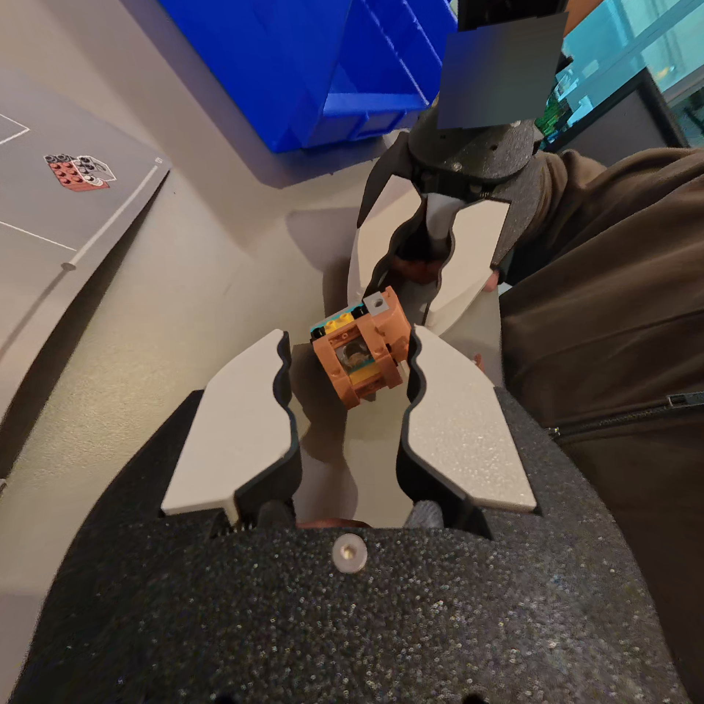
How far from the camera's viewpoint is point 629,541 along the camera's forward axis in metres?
0.208

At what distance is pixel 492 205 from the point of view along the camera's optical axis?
0.166 m

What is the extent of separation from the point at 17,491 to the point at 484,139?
0.849ft

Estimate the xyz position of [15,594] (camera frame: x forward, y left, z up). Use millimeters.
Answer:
(86, 98, -71)

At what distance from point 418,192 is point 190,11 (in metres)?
0.178

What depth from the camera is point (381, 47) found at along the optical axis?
0.952ft

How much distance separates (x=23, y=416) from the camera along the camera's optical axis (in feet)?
0.322

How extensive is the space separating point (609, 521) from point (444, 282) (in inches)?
4.94

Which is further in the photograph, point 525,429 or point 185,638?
point 525,429

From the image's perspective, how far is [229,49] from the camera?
181 millimetres

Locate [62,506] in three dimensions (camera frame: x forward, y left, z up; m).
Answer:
(0.097, 0.095, -0.051)

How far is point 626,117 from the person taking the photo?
0.649m

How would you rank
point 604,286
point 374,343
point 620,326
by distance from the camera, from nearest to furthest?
point 374,343, point 620,326, point 604,286

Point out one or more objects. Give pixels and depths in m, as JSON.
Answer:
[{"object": "lego model", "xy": [358, 358], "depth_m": 0.146}, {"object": "pale worktop", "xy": [190, 304], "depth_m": 0.143}, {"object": "open instruction booklet", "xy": [76, 198], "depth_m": 0.109}]

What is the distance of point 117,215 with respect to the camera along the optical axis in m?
0.116

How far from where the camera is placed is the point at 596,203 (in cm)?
31.8

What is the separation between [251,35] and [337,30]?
62mm

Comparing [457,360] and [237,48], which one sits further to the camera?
[237,48]
